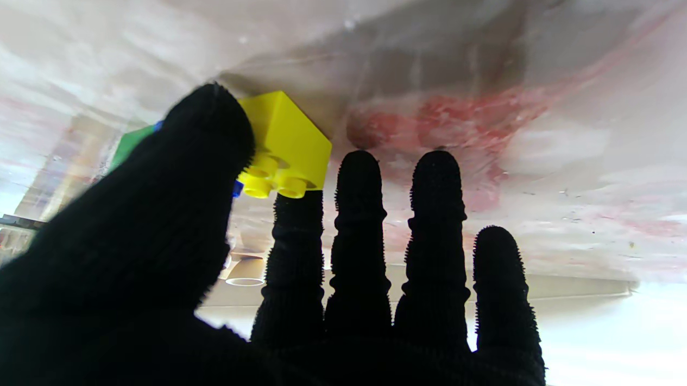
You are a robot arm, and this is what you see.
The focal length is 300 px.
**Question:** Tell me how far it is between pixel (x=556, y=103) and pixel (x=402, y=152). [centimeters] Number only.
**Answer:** 6

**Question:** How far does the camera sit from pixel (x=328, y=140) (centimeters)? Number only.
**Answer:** 13

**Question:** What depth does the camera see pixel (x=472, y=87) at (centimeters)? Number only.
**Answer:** 8

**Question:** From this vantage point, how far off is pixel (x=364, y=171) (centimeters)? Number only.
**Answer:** 12

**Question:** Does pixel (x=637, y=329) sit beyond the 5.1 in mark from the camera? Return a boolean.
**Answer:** True

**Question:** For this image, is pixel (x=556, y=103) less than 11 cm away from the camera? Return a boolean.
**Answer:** True

